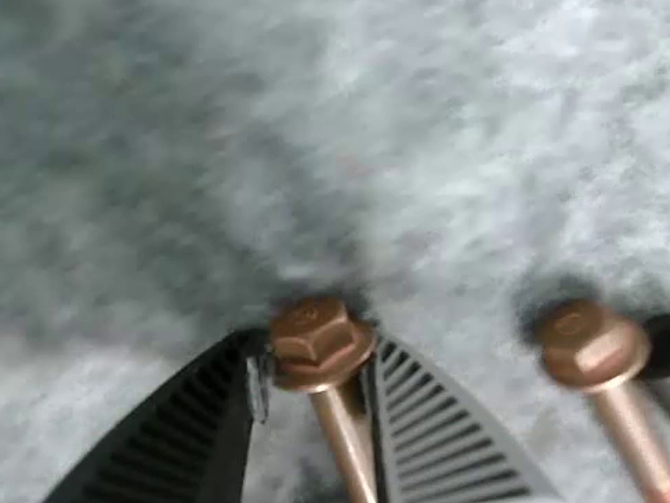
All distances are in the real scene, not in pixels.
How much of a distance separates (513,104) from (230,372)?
0.224ft

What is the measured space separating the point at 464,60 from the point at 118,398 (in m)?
0.086

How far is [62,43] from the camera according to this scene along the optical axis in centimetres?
9.7

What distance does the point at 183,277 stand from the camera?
0.109 metres

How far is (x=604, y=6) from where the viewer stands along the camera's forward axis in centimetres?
11.0

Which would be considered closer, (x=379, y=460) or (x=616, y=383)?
(x=379, y=460)

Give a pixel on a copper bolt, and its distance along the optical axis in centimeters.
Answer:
[321,337], 10.5 centimeters

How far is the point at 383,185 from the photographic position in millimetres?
111

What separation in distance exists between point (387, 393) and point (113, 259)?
0.052 m

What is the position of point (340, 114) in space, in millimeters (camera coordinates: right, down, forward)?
(1, -23, 106)

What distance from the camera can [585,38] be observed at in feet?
0.362

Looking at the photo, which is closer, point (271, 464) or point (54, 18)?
point (54, 18)

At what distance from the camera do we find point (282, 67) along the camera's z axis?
103mm

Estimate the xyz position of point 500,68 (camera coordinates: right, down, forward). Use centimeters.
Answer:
(2.9, -3.2, 10.9)

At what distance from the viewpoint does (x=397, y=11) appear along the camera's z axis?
10.4 centimetres

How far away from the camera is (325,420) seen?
0.113 meters

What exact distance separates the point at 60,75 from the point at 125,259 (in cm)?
3.1
